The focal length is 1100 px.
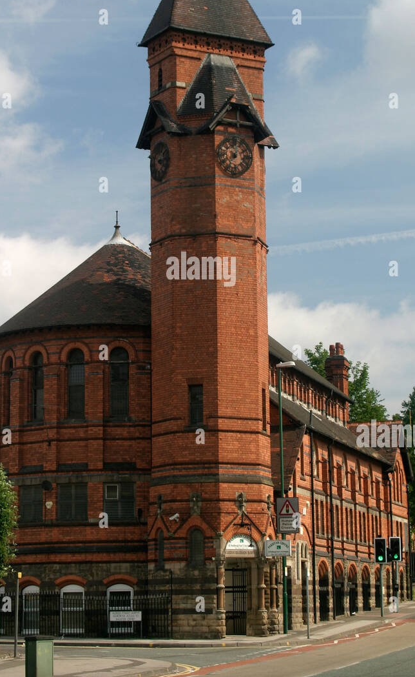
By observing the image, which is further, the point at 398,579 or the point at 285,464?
the point at 398,579

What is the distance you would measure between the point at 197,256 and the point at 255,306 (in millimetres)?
2991

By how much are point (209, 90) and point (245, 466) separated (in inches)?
591

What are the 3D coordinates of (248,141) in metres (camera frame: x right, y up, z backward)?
(1.64, 7.87, -43.98)

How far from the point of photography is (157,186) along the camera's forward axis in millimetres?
44581

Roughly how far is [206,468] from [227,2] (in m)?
19.7

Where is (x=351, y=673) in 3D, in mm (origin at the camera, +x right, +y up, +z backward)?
(2934, -6810, -22756)

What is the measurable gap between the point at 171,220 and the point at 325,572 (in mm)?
21639

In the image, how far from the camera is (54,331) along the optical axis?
152ft

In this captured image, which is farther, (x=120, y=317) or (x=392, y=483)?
(x=392, y=483)

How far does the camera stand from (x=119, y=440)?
45.5 m

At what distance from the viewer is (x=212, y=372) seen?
1654 inches

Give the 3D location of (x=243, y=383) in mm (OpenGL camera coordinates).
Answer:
(1376, -1708, -42564)

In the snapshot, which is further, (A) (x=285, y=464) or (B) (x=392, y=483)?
(B) (x=392, y=483)

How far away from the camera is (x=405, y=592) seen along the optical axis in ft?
256

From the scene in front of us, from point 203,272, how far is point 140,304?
18.4 ft

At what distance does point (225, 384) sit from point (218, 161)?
879 centimetres

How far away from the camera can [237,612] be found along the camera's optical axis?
4199cm

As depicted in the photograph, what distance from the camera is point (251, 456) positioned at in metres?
42.4

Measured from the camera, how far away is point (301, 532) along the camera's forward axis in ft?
166

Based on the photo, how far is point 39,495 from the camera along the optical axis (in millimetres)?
46096
